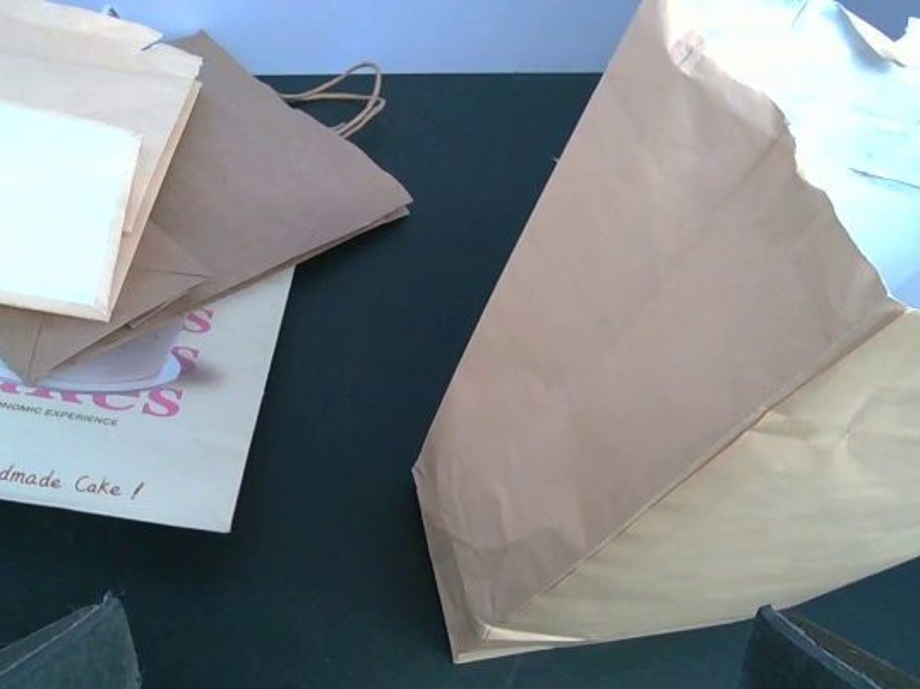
**What is the projected distance from the fingertips to the kraft paper bag seen at (x=706, y=419) along the approach direction, in m? Reply in plain English.**
Still 0.075 metres.

**Do we move right or left to line up with the kraft paper bag seen at (x=706, y=419)? Reply in plain English.**
Right, that's it.

